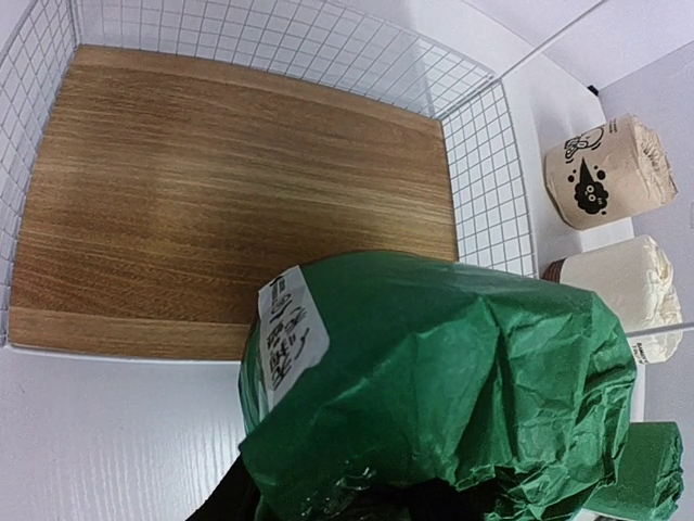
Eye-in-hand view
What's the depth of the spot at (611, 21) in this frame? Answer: approx. 40.4 cm
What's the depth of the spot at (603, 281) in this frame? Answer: approx. 26.5 cm
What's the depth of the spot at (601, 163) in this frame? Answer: approx. 30.9 cm
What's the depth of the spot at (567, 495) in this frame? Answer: approx. 7.6 cm
